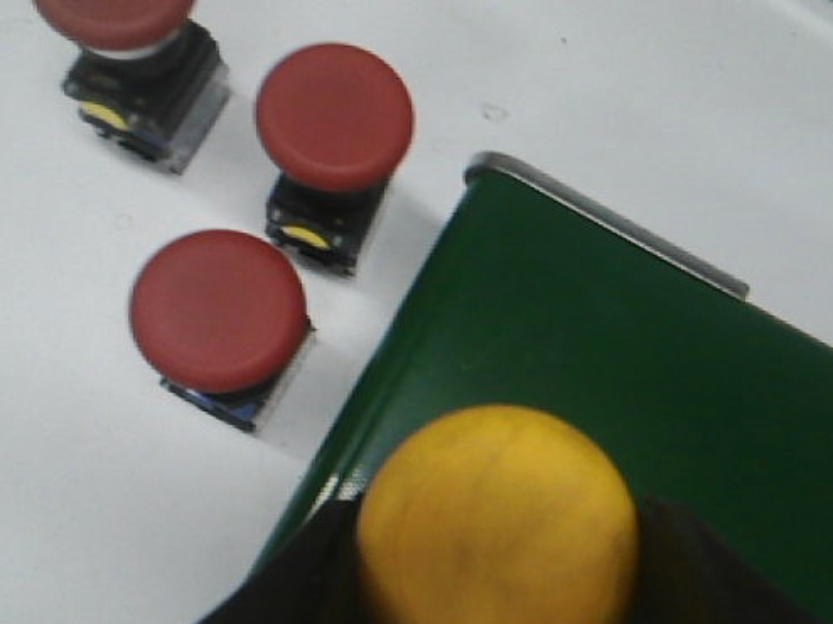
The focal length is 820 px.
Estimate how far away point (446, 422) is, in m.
0.123
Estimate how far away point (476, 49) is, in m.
0.295
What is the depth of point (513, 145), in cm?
29.1
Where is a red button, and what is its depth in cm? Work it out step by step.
Position in the image: (333, 108)
Opposite edges: (257, 118), (412, 118)
Size in the image = 412 - 257 = 155 px
Physical size ≈ 3.7 cm
Depth = focal length × physical size / size in the image = 820 × 3.7 / 155 = 19.6 cm
